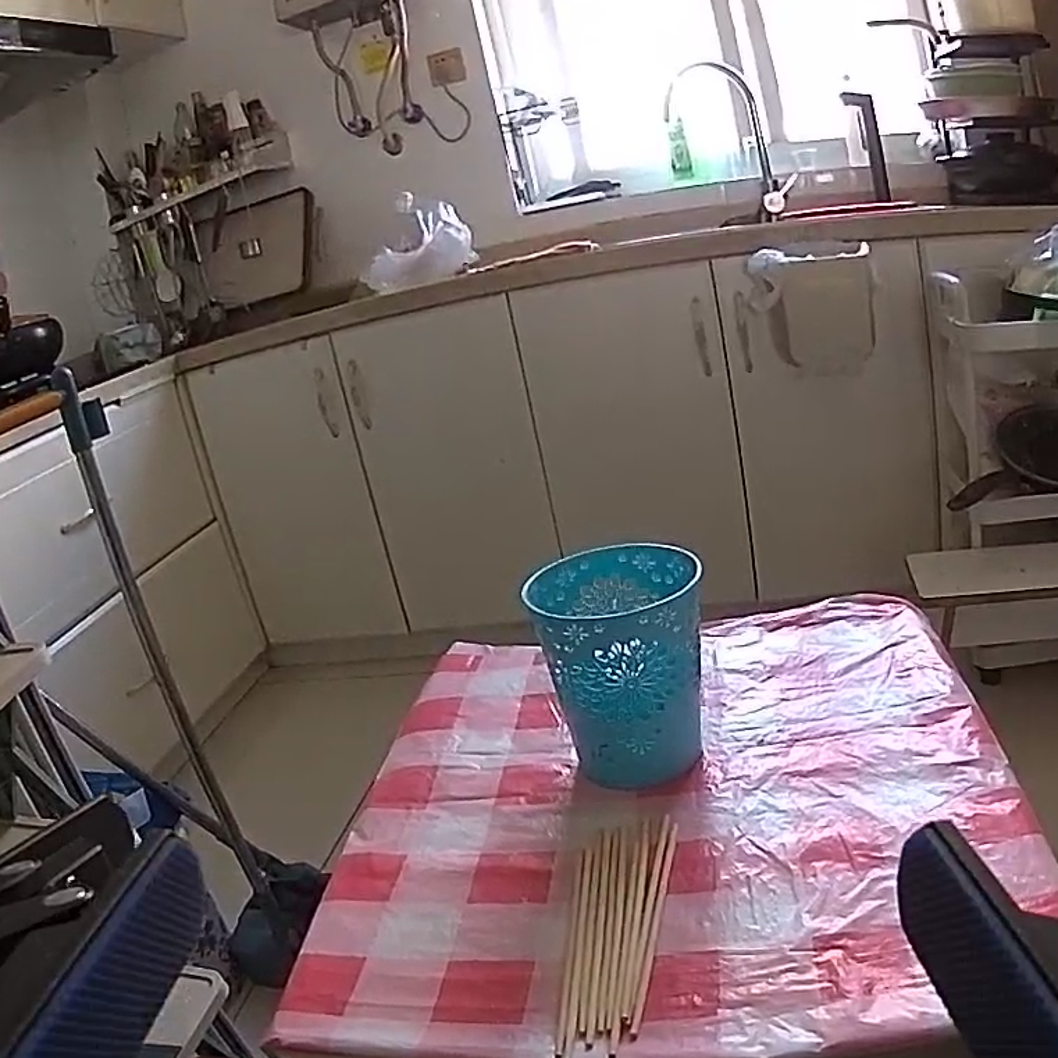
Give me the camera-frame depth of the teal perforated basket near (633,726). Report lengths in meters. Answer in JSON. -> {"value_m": 0.624}
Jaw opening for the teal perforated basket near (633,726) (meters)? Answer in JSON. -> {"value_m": 0.111}
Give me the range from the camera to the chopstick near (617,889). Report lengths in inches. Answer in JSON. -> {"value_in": 21.8}
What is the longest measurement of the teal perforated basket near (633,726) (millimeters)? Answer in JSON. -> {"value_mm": 192}
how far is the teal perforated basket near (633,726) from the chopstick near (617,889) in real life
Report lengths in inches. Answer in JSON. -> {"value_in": 4.9}
